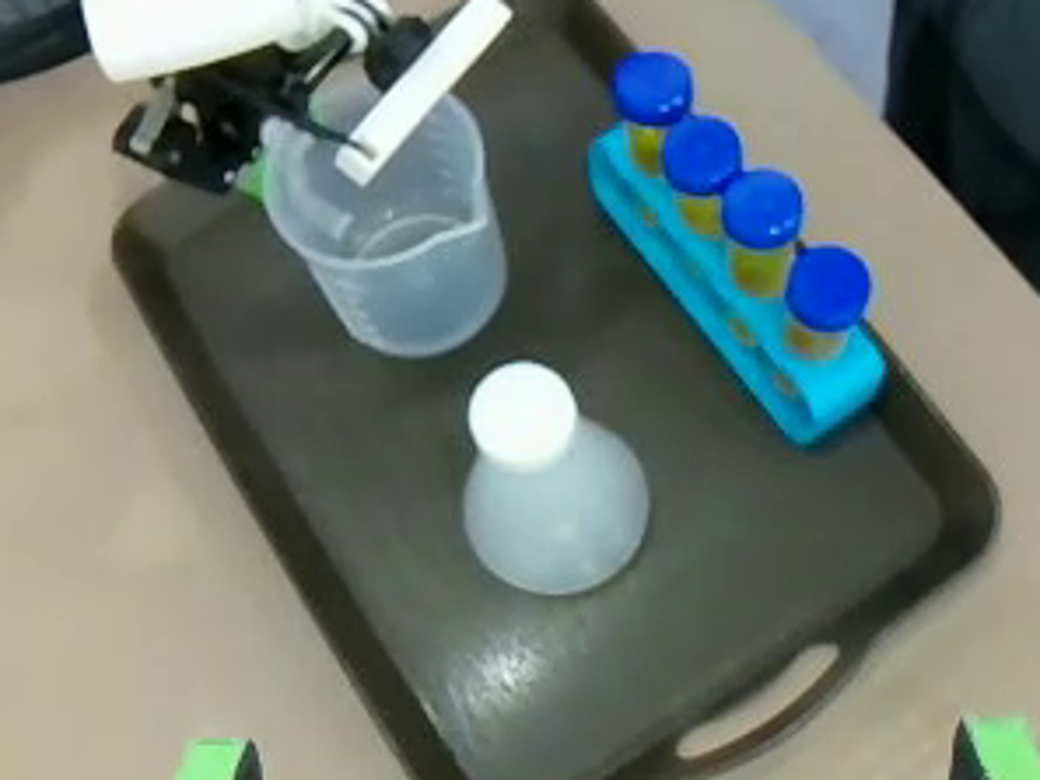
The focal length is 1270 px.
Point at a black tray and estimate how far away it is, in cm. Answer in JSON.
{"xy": [537, 715], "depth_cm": 55.5}
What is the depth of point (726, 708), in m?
0.548
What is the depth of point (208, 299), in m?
0.638
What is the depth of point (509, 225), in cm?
64.0
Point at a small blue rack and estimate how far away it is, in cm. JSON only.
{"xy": [810, 400], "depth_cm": 54.4}
